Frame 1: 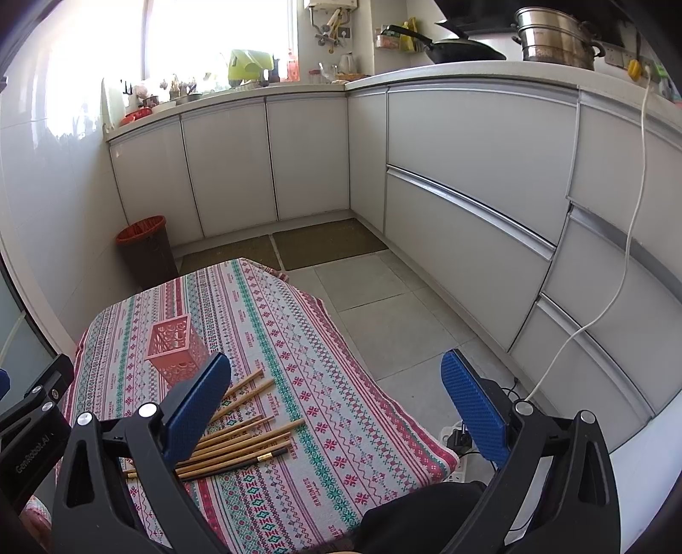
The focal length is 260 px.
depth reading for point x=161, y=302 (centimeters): 52.9
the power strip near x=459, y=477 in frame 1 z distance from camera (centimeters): 39.5
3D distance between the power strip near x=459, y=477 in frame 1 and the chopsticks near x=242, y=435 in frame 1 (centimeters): 44.9
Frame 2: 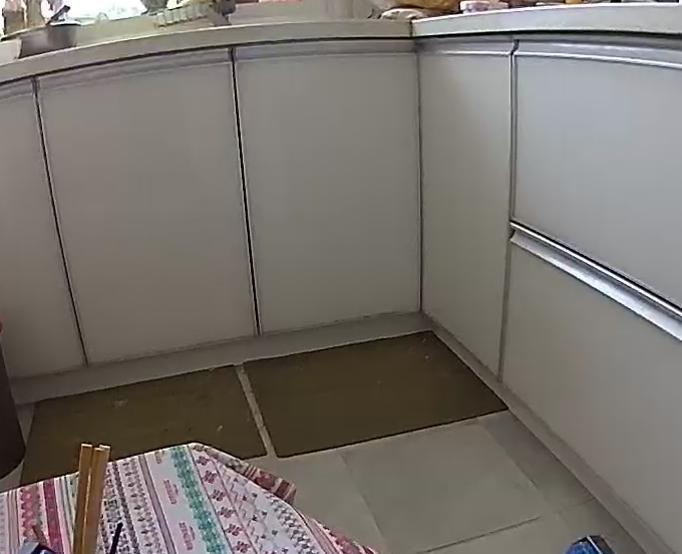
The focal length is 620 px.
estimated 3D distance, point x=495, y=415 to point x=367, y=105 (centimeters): 70.8
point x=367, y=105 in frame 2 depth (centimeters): 131.2
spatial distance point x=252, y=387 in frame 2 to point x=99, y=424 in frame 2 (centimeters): 35.1
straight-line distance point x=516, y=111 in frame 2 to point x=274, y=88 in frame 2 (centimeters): 51.2
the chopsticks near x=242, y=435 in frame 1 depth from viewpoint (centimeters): 30.0
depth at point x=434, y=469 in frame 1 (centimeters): 25.2
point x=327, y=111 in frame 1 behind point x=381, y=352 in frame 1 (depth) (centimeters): 34.4
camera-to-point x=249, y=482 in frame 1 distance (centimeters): 24.5
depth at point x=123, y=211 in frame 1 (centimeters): 95.6
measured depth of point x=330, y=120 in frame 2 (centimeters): 130.2
